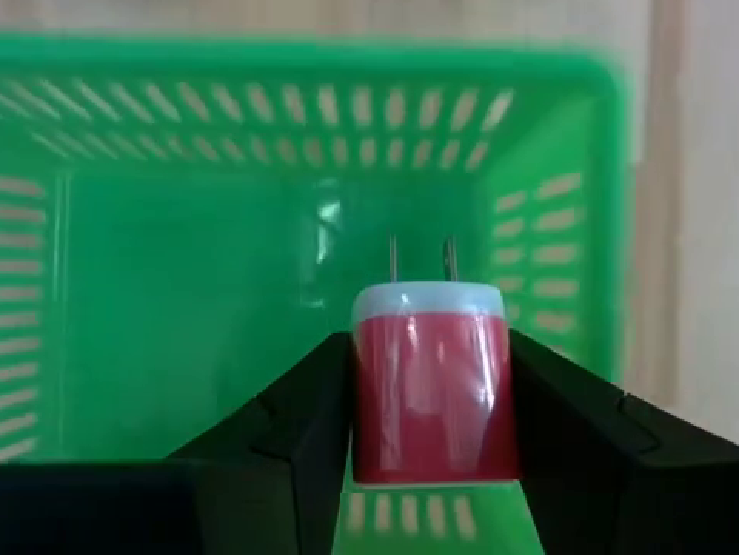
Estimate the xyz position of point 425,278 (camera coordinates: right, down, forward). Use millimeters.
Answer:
(16, 0, 144)

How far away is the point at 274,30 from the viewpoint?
14.6 cm

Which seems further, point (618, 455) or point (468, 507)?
point (468, 507)

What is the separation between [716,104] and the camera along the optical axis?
0.139m

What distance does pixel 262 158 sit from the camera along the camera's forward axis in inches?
5.77

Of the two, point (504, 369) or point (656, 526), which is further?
point (504, 369)

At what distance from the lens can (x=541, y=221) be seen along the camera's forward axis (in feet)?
0.473

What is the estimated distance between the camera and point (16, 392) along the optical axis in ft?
0.496

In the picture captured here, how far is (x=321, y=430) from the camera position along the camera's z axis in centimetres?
7.4

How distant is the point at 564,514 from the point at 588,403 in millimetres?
18

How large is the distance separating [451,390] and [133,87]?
0.128m

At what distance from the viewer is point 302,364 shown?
8.9cm

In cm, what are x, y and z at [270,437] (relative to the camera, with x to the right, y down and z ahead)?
(-1.3, 2.0, 6.5)

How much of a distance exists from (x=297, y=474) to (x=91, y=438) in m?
0.116

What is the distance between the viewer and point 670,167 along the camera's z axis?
0.463 feet
